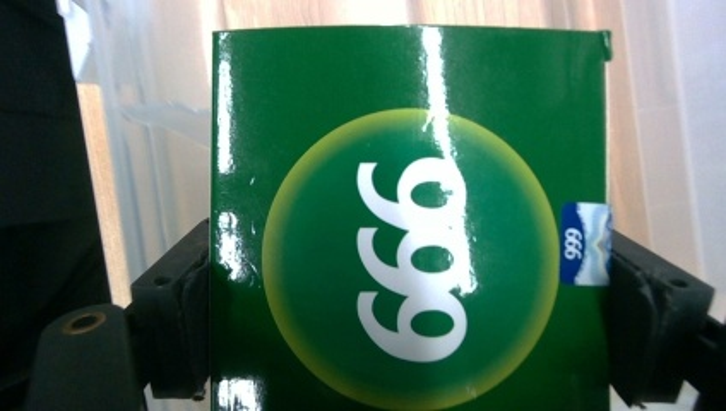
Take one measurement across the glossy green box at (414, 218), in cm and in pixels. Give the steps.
Actual span ≈ 6.7 cm
Endpoints: (213, 218), (560, 218)
Span in the image = 560 - 213 = 347 px
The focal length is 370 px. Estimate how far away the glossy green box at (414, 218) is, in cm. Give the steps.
Depth = focal length * actual span / span in the image = 370 * 6.7 / 347 = 7.1 cm
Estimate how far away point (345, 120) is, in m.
0.070
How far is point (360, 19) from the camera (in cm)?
18.8
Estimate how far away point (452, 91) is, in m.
0.070
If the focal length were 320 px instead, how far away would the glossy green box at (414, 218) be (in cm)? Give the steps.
Depth = focal length * actual span / span in the image = 320 * 6.7 / 347 = 6.2 cm
